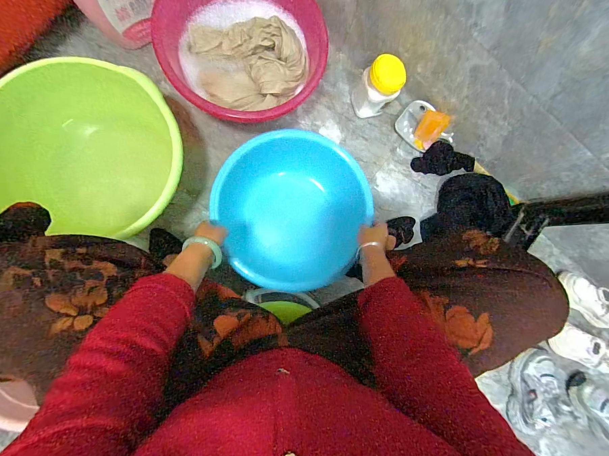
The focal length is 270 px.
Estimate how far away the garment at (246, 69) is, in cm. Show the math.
Opposite edges: (187, 51), (304, 51)
Real size ≈ 27.9 cm
Size in pixels = 304 - 187 = 117 px
Distance from the camera = focal length · real size / size in pixels = 270 · 27.9 / 117 = 64.4 cm
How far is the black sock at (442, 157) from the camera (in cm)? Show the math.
Opposite edges: (411, 160), (474, 167)
Real size ≈ 18.7 cm
Size in pixels = √((474 - 411)² + (167 - 160)²) = 63 px
Distance from the camera = focal length · real size / size in pixels = 270 · 18.7 / 63 = 80.1 cm
